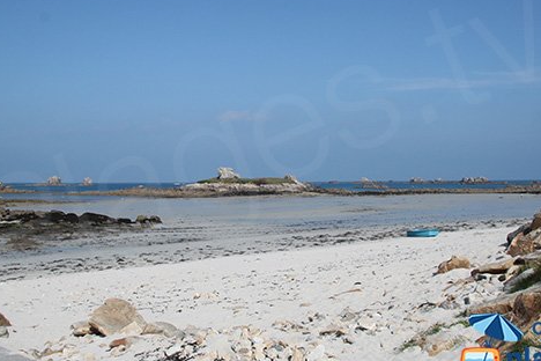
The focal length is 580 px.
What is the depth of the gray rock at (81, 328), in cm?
1036.7
